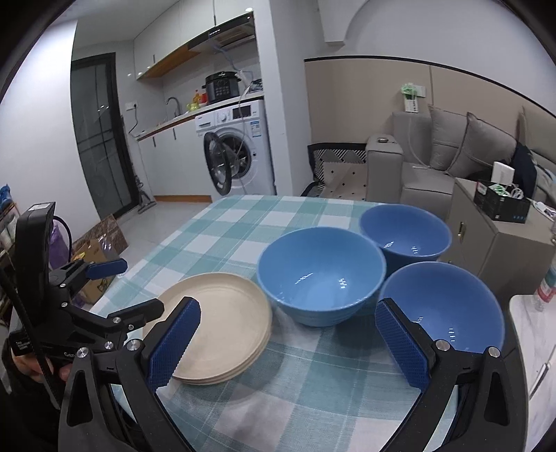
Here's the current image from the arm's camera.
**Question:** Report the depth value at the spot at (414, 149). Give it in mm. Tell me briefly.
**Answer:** Maybe 1278 mm.

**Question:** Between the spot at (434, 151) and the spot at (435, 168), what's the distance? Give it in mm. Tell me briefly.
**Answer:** 127 mm or so.

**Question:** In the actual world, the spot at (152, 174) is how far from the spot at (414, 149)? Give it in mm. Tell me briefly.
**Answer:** Somewhere around 2728 mm.

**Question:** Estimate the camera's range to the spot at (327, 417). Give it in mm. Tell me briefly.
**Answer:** 172 mm.

